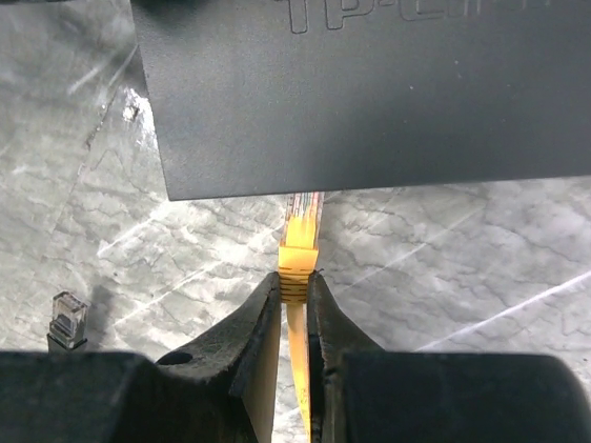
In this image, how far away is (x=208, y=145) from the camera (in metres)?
0.123

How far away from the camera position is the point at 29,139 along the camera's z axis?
0.160 m

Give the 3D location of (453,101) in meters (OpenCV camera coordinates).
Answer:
(0.043, -0.033, 0.111)

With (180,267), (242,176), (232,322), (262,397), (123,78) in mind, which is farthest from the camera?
(180,267)

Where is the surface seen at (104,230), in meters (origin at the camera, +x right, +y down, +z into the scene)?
(-0.077, 0.004, 0.168)

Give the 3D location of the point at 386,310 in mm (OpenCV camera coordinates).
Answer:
(36, 35, 162)

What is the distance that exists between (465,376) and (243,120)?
100mm

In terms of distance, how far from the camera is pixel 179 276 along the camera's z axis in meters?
0.170

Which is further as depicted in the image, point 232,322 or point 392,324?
point 392,324

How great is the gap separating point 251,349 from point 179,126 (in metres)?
0.072

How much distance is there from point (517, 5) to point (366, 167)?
5.5 centimetres

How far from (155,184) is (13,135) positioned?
5.8 centimetres

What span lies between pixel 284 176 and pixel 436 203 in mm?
59

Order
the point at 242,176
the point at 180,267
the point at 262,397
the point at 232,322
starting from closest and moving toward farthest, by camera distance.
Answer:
1. the point at 262,397
2. the point at 232,322
3. the point at 242,176
4. the point at 180,267

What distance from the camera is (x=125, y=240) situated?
168 mm

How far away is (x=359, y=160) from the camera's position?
120 mm

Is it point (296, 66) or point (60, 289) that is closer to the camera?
point (296, 66)

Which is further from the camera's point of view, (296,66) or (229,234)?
(229,234)

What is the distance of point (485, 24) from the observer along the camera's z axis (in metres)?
0.105

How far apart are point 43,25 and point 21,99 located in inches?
1.11

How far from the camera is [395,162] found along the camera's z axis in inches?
4.70

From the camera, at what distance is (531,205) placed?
0.141 metres

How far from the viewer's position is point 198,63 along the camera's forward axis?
0.392 feet
